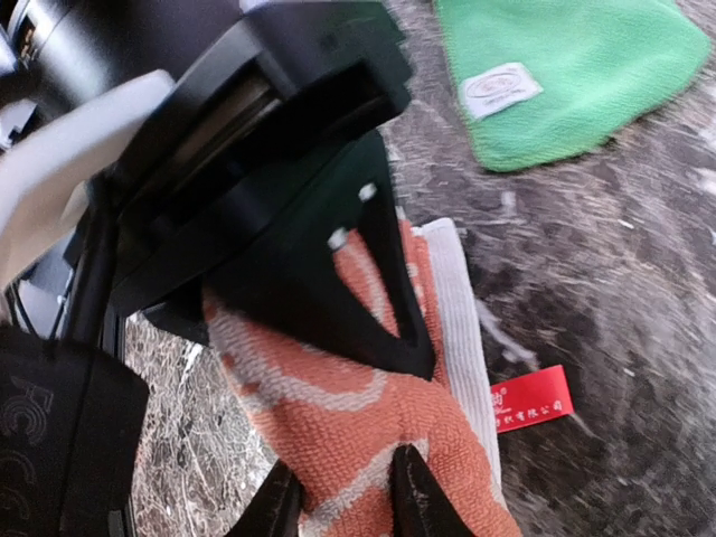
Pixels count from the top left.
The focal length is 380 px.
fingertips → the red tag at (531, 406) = 6 cm
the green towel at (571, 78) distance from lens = 13 cm
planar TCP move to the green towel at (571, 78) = Right by 10 cm / up by 10 cm
